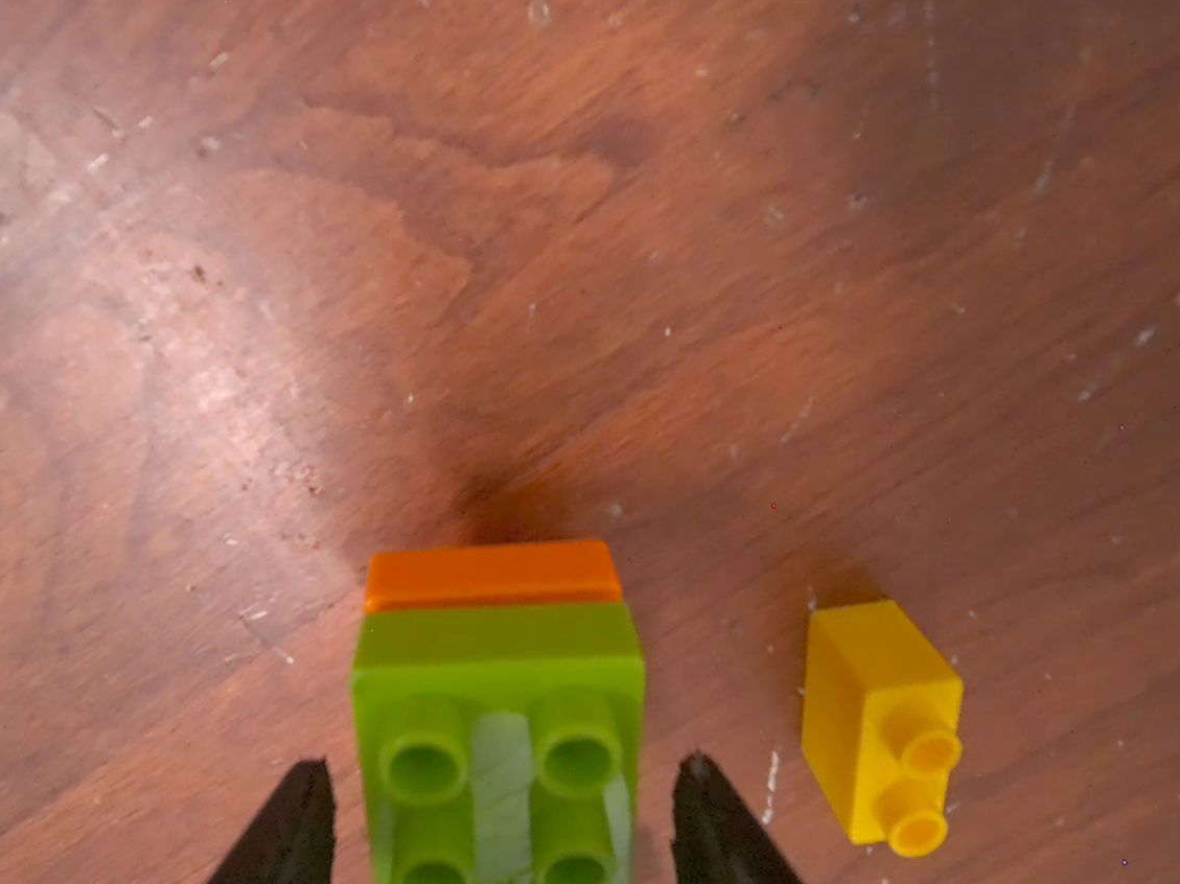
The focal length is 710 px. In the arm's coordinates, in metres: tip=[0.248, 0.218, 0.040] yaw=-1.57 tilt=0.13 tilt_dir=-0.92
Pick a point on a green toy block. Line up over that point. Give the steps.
Green toy block: at (496, 695)
Going straight down, the gripper lands at: (513, 803)
Gap right in the image: about -0.003 m
Gap up in the image: about 0.026 m
Image right, in the arm's axes = (cos(yaw), sin(yaw)) = (cos(-1.57), sin(-1.57)) = (0.001, -1.000)
Image up, in the arm's axes = (-sin(yaw), cos(yaw)) = (1.000, 0.001)
Move = gap right * image right + gap up * image up = -0.003 * (0.001, -1.000) + 0.026 * (1.000, 0.001) = (0.026, 0.003) m
Target = tip + move = (0.248, 0.218) + (0.026, 0.003) = (0.274, 0.221) m
Distance to move = sqrt(0.026^2 + 0.003^2) = 0.026 m
Lined up before moving (within 0.02 m)? 0.026 >= 0.02, so no
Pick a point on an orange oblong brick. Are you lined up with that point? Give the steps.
Orange oblong brick: at (538, 574)
Going straight down, the gripper lands at: (513, 803)
Gap right in the image: about 0.003 m
Gap up in the image: about 0.031 m
Image right, in the arm's axes = (cos(yaw), sin(yaw)) = (cos(-1.57), sin(-1.57)) = (0.001, -1.000)
Image up, in the arm's axes = (-sin(yaw), cos(yaw)) = (1.000, 0.001)
Move = gap right * image right + gap up * image up = 0.003 * (0.001, -1.000) + 0.031 * (1.000, 0.001) = (0.031, -0.003) m
Target = tip + move = (0.248, 0.218) + (0.031, -0.003) = (0.279, 0.215) m
Distance to move = sqrt(0.031^2 + (-0.003)^2) = 0.031 m
Lined up (within 0.02 m)? 0.031 >= 0.02, so no
